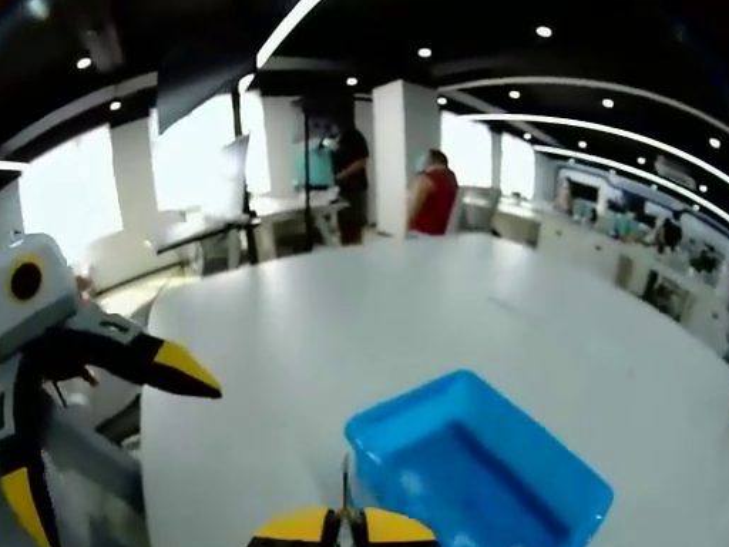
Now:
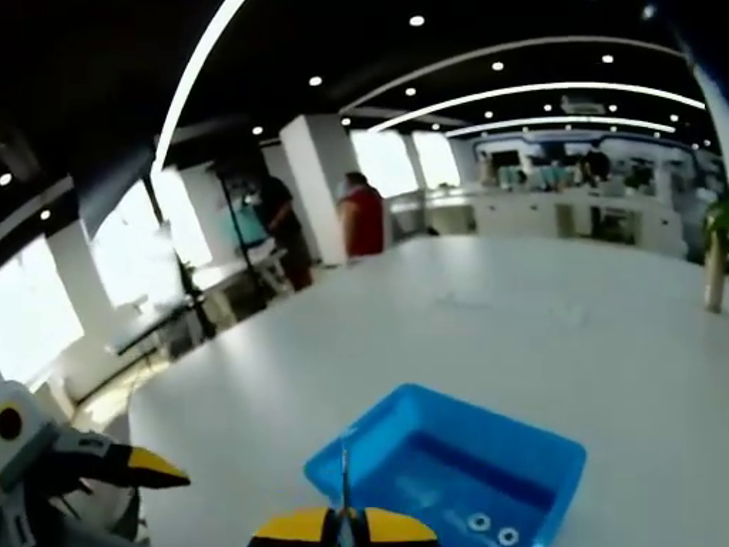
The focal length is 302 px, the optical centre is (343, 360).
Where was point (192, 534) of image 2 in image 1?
[189, 459]
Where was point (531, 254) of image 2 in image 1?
[590, 291]
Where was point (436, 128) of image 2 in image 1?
[527, 138]
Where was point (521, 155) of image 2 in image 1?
[600, 195]
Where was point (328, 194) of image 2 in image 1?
[403, 163]
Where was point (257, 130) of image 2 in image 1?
[351, 81]
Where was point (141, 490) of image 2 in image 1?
[147, 393]
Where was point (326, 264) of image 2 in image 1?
[380, 230]
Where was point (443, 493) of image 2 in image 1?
[468, 492]
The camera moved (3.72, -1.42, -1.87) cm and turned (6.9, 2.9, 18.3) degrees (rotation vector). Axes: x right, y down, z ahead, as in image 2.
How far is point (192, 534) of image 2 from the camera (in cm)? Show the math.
Match in image 1: (189, 459)
Lens distortion: too large to triangulate
Depth ≈ 23.3 cm
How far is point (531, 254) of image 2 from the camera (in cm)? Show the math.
Match in image 1: (590, 291)
Lens distortion: too large to triangulate
Depth ≈ 65.1 cm
